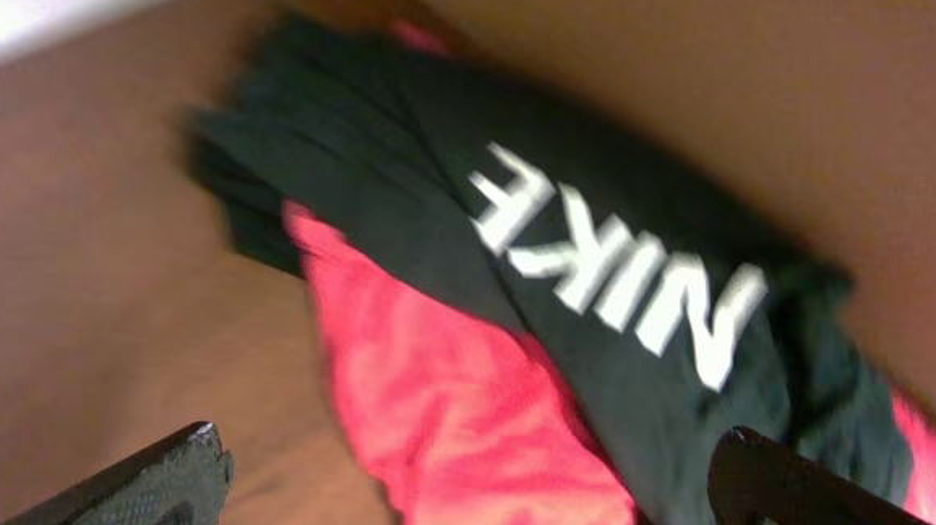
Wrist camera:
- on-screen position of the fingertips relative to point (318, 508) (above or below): above
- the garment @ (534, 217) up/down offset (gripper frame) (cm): down 6
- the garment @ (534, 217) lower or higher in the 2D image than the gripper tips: higher
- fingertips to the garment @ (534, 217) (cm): 31
